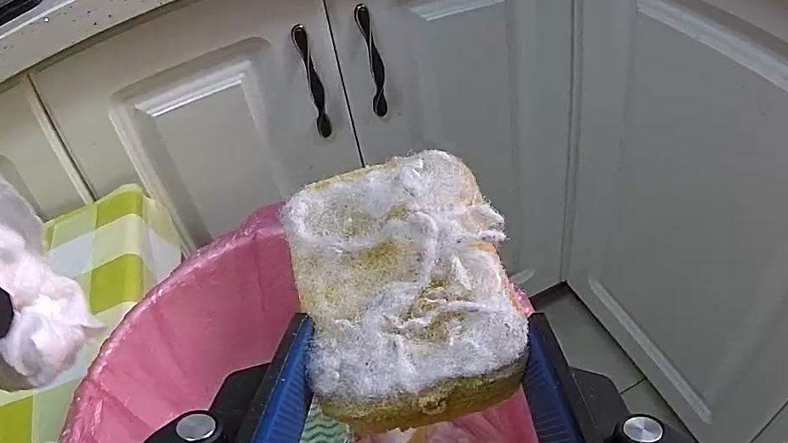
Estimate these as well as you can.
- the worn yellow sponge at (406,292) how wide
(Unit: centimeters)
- 4.5 centimeters
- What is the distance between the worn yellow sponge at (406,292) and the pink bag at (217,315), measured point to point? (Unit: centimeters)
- 22.1 centimeters
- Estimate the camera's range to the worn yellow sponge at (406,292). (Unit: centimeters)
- 11.4 centimeters
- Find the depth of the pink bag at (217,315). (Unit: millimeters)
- 294 millimeters
